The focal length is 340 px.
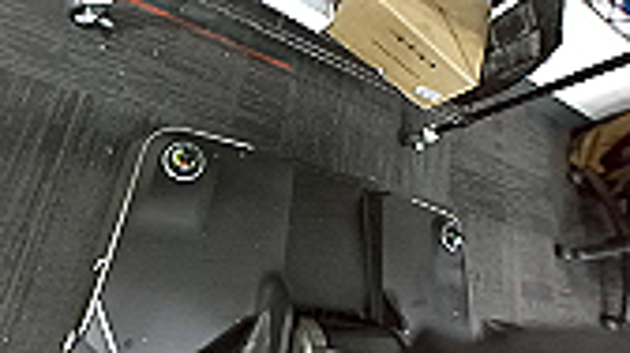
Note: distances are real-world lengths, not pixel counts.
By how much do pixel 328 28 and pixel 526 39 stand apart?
0.437 meters

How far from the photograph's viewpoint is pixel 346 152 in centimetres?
95.5

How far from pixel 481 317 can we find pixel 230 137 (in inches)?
37.65

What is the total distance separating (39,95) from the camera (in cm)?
62.9

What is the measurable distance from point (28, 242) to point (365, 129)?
2.718 ft

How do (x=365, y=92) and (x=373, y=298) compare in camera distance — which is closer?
(x=373, y=298)

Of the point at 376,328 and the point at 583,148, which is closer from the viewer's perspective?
the point at 376,328

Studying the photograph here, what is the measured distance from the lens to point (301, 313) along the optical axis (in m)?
0.532

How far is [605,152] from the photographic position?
1.445 metres

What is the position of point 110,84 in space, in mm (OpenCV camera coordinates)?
(-415, -210, 694)

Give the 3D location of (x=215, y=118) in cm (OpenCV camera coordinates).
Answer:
(-22.3, -15.9, 79.1)

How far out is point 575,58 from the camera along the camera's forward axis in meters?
1.232

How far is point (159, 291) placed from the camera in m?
0.416

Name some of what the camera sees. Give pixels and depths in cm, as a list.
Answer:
- dark floor (80, 114): 65.8 cm

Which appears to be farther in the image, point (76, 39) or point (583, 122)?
point (583, 122)

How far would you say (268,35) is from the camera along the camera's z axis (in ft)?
2.969

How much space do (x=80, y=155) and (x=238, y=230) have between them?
1.297 feet

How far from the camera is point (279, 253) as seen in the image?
511mm
